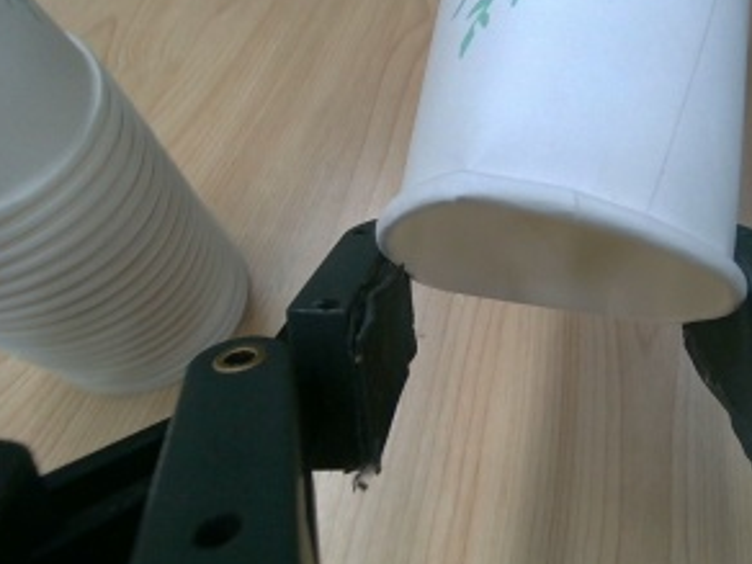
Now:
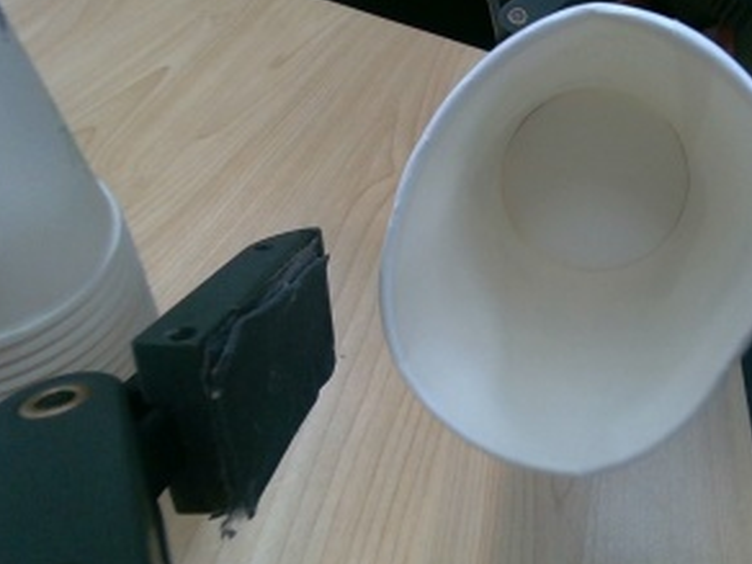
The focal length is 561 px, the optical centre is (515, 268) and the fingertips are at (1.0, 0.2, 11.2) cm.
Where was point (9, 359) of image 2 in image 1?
[12, 234]
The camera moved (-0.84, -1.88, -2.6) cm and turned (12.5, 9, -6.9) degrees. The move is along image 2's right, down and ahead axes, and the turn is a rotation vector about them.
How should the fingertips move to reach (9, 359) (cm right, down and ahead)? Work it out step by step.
Same point in image 1: (12, 234)
Lens distortion: small
Corrected for the turn = (12, 234) rotated by (-12.5, -9, 6.9) degrees = (-171, 285)
Parallax in x = -171 - 9 = -180 px
Pixels from centre = -171 - 515 = -686 px
Depth = (focal length * move right - pixels from centre * move ahead) / parallax = (561 * (-0.84) - (-686) * (-2.6)) / (-180) = (-471.24 - 1783.6) / (-180) = -2254.84 / (-180) = 12.5 cm
Right of the camera = (x - centre x) * depth / focal length = (9 - 515) * 12.5 / 561 = -11.3 cm
Down from the camera = (y - centre y) * depth / focal length = (359 - 268) * 12.5 / 561 = 2.0 cm
From the fingertips = (right, down, depth) - fingertips = (-11.3, 2.0, 12.5) - (1.0, 0.2, 11.2) = (-12.3, 1.8, 1.3) cm
Would closing now pinch that exact spot? no
